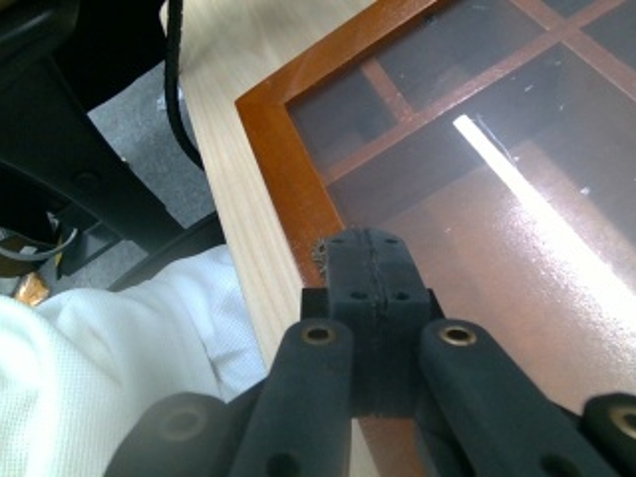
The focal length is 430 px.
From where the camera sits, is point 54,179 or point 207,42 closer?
point 207,42

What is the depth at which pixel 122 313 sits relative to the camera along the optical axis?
33.9 cm

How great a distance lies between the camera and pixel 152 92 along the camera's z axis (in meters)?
1.779

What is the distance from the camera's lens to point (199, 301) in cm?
36.6

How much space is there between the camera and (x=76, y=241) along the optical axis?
1600 mm

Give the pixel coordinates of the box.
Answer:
[271,150]

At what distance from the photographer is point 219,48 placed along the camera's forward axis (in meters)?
0.358

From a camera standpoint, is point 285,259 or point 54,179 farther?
point 54,179

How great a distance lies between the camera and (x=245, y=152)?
30.0 centimetres

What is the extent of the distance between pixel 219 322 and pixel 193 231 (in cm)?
17.3

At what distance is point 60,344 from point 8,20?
0.751 ft

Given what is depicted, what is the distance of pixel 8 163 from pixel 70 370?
0.230 metres

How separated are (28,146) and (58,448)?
26.8cm

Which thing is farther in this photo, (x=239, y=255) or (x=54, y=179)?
(x=54, y=179)

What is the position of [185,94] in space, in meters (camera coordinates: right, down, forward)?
(-0.109, -0.119, 0.358)

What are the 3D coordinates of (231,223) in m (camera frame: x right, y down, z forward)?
(-0.056, -0.010, 0.279)

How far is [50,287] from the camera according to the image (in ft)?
5.252

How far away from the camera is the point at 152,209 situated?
519mm
